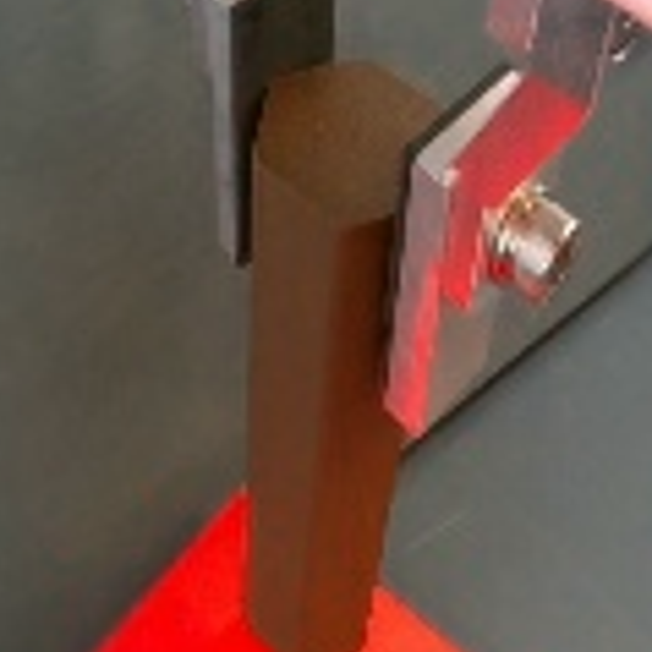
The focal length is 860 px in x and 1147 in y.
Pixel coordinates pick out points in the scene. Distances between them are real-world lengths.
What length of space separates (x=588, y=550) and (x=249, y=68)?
0.767 feet

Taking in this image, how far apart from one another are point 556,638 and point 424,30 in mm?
186

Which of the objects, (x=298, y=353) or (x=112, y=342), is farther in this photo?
(x=112, y=342)

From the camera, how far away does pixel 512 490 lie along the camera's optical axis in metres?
0.34

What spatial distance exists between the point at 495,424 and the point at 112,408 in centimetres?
16.2

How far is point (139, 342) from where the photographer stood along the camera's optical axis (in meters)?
0.29

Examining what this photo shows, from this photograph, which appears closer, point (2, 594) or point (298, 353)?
point (298, 353)

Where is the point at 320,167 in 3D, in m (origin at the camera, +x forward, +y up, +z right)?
(0.136, 0.018, -0.001)

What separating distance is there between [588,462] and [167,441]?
17.1cm

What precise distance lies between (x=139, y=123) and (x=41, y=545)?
4.38 inches

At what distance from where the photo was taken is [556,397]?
1.215ft

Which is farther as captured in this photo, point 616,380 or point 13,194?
point 616,380

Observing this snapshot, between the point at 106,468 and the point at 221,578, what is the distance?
55 millimetres

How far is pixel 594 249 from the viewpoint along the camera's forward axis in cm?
40.0

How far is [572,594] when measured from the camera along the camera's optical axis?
1.024 feet

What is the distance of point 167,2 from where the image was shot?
306mm

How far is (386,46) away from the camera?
35.0cm

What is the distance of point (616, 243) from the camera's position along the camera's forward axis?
16.04 inches

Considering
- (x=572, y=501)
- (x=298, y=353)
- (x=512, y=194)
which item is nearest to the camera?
(x=512, y=194)

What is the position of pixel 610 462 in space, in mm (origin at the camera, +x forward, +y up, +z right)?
(350, -42, 115)

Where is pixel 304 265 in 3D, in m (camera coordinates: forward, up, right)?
(0.136, 0.007, -0.003)

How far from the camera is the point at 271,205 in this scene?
0.14m

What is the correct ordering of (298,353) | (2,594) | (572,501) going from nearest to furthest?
(298,353) < (2,594) < (572,501)
